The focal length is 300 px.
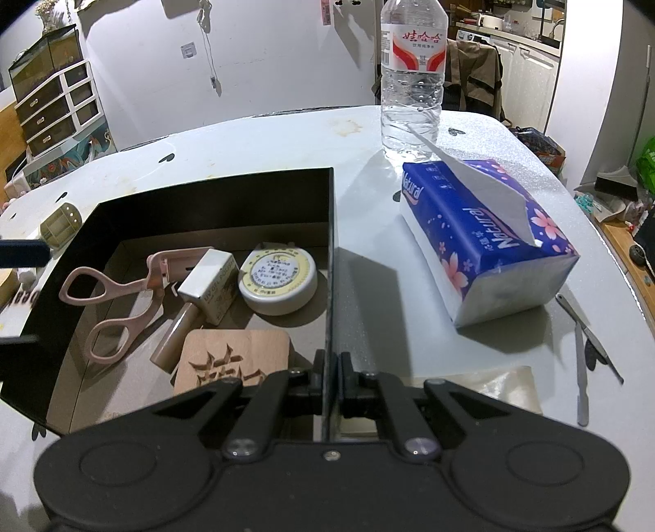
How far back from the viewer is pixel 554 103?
110.7 centimetres

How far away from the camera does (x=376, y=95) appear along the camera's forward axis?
93.1 cm

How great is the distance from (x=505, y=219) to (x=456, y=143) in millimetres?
248

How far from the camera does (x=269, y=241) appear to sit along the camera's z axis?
221 millimetres

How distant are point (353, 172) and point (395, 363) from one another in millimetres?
207

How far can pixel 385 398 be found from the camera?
7.5cm

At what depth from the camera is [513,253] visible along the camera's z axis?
140 mm

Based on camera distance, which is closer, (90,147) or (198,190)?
(198,190)

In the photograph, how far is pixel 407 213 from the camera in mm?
225

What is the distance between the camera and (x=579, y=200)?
103.7cm

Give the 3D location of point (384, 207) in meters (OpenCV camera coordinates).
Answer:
(0.044, -0.066, 0.257)

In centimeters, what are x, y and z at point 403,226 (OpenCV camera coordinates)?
(5.6, -4.6, 24.0)

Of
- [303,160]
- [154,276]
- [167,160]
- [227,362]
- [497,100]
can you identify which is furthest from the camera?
[497,100]

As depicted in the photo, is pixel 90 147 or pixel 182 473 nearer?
pixel 182 473

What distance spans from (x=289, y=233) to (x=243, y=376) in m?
0.11

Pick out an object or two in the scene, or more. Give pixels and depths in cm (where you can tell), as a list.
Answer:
- small beige holder (62,221)
- open black box (229,197): 19.3 cm
- tan tube (177,339): 16.0 cm
- blue tissue pack (483,237): 14.8 cm
- pink eyelash curler (155,278): 18.8 cm
- round cream tin (283,278): 18.8 cm

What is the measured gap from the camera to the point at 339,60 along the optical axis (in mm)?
842

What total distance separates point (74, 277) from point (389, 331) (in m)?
0.22
